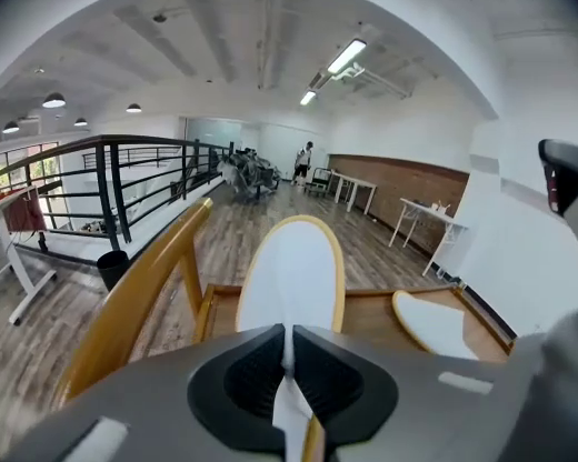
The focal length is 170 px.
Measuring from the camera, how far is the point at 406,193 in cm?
281.2

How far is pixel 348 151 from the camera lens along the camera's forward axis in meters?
4.693

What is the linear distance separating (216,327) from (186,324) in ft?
2.742

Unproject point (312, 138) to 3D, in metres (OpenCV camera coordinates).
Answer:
(0.827, -3.248, 5.499)

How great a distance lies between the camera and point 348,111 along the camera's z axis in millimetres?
4618

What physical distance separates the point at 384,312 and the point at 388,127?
13.940 ft

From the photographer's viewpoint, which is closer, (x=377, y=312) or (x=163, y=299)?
(x=377, y=312)

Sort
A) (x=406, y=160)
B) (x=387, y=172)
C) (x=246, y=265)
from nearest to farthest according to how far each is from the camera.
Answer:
(x=246, y=265), (x=406, y=160), (x=387, y=172)

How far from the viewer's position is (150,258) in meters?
0.105

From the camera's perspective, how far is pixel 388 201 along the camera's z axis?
3.274 metres

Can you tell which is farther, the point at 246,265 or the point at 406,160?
the point at 406,160

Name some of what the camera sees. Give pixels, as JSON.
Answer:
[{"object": "held slipper", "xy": [291, 417]}, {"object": "black railing", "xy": [139, 183]}]

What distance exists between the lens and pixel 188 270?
7.09 inches

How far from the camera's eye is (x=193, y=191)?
2.958 meters

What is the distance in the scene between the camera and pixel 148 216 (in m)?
1.685

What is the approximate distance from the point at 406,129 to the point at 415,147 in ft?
1.590

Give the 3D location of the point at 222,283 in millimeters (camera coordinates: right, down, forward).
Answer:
(-489, 384, 1146)

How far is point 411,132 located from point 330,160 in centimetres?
367.2
